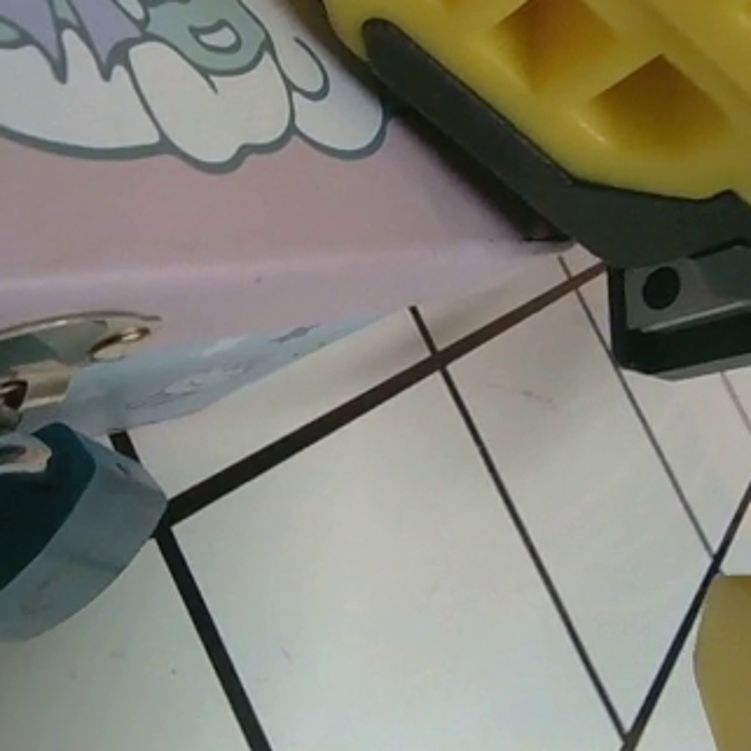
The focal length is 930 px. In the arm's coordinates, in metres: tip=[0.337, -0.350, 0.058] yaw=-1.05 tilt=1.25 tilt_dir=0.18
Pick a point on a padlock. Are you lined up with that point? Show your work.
Padlock: pixel (22, 534)
Where the gripper would land, going straight down: (39, 697)
Error right in the picture: about -0.026 m
Error up in the picture: about 0.005 m
Picture right, in the arm's axes = (cos(yaw), sin(yaw)) = (cos(-1.05), sin(-1.05)) = (0.498, -0.867)
Picture up, in the arm's axes = (-sin(yaw), cos(yaw)) = (0.867, 0.498)
Move = error right * picture right + error up * picture up = -0.026 * (0.498, -0.867) + 0.005 * (0.867, 0.498) = (-0.009, 0.025) m
Goal = tip + move = (0.337, -0.350) + (-0.009, 0.025) = (0.328, -0.325) m
Length of the move = sqrt((-0.009)^2 + 0.025^2) = 0.027 m
Lined up (within 0.02 m)? 0.027 >= 0.02, so no
